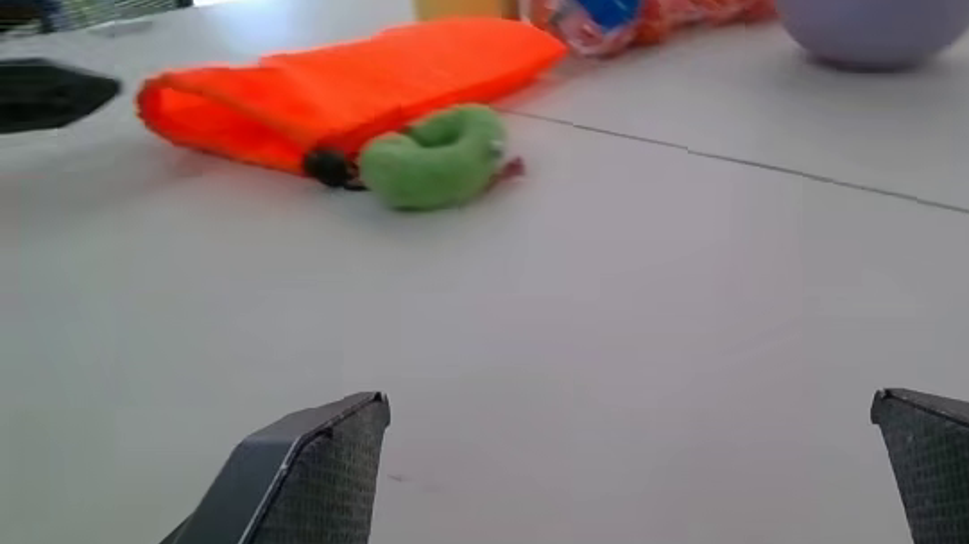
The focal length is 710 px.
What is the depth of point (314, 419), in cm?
8.3
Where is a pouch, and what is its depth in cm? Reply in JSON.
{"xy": [341, 85], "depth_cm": 34.0}
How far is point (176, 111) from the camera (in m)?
0.333
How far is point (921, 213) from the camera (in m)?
0.257
